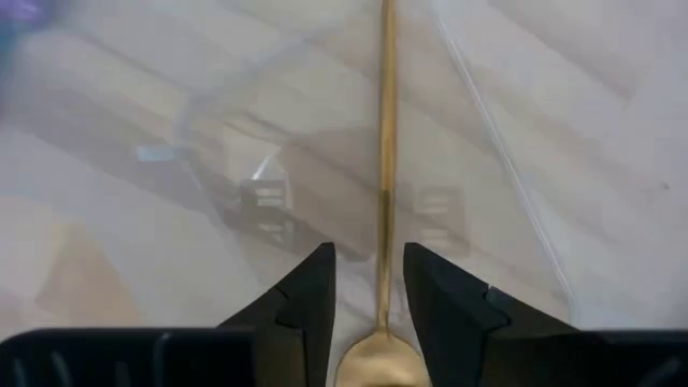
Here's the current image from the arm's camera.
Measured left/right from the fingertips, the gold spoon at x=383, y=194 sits 0.007m right.
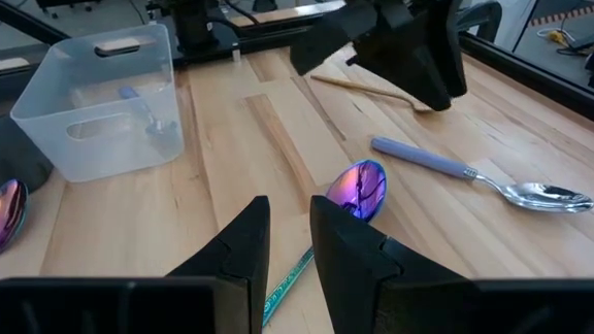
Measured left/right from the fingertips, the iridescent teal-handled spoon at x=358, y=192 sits 0.062m right.
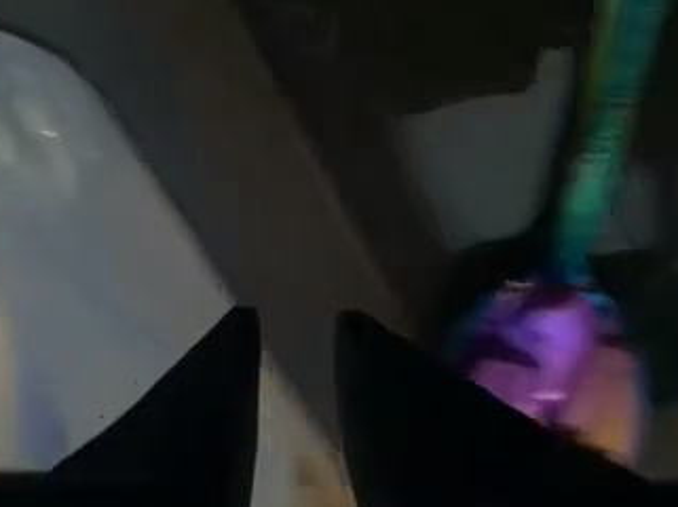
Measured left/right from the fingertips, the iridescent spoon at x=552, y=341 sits 0.060m right.
